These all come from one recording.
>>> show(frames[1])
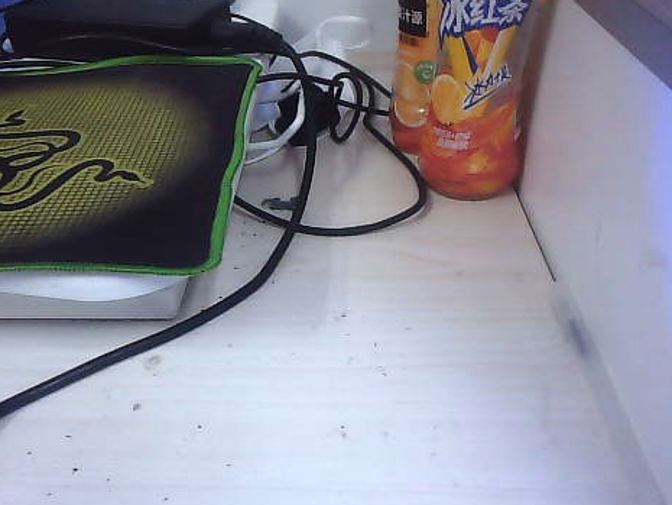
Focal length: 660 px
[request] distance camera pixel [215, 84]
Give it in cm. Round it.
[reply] 43
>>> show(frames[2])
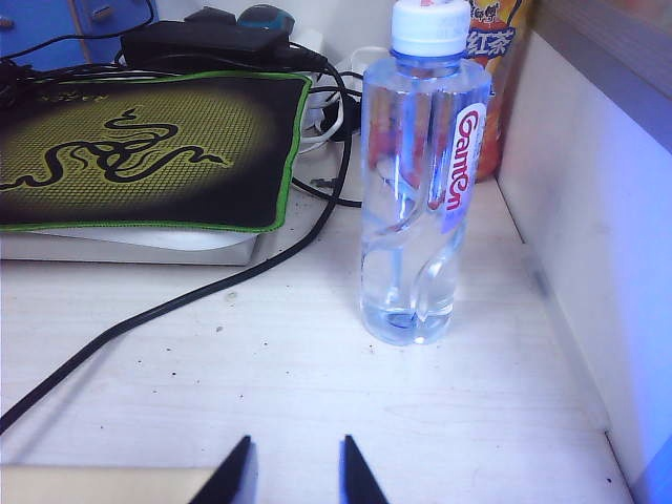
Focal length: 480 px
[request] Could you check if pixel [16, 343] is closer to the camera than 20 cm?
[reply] no
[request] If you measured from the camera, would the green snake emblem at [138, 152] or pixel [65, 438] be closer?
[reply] pixel [65, 438]
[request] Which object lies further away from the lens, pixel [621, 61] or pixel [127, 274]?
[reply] pixel [127, 274]
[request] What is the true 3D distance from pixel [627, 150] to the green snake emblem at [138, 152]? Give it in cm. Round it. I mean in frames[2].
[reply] 31
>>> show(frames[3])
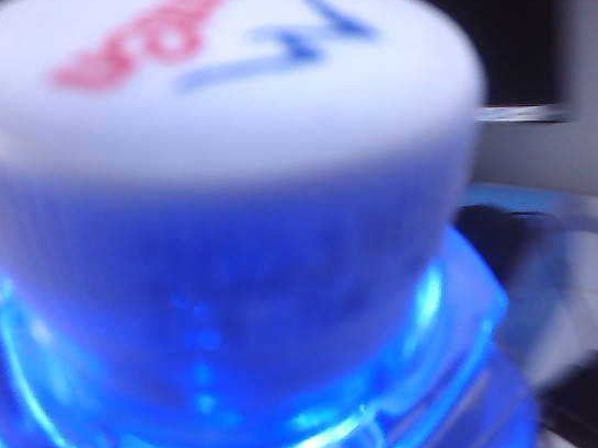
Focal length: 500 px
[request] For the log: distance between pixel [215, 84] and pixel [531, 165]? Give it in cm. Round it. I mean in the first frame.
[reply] 21
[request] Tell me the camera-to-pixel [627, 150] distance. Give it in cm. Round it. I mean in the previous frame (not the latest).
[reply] 24
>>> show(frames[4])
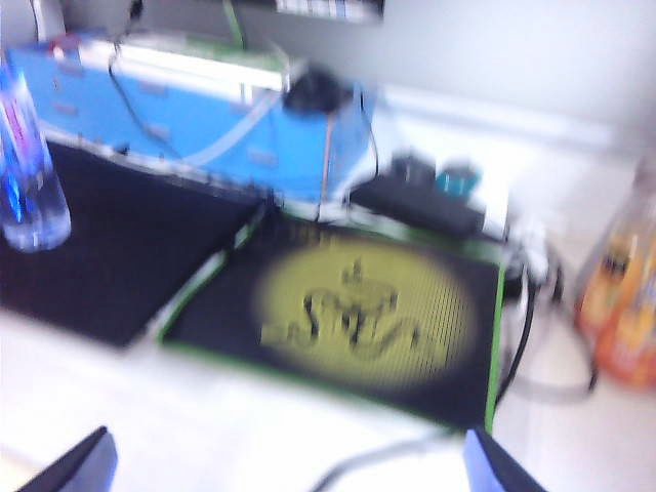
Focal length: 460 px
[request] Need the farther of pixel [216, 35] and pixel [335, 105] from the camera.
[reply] pixel [216, 35]
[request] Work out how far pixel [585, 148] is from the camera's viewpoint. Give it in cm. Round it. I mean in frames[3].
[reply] 47
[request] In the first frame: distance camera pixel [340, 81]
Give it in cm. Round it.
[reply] 51
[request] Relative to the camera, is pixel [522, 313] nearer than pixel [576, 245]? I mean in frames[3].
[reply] yes
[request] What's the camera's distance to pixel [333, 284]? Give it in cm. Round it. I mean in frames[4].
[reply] 47
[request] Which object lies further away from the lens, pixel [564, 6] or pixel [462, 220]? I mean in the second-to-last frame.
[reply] pixel [462, 220]
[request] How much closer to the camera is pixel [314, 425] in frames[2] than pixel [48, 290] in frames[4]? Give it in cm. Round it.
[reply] 16
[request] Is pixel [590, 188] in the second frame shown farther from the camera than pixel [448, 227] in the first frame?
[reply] no
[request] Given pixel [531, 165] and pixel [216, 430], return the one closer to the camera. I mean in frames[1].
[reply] pixel [216, 430]
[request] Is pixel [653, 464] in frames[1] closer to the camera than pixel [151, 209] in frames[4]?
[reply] yes
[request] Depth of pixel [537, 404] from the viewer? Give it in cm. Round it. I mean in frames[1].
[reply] 30
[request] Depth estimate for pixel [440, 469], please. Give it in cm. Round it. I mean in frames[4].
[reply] 39
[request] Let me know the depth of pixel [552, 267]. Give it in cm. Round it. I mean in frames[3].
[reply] 41
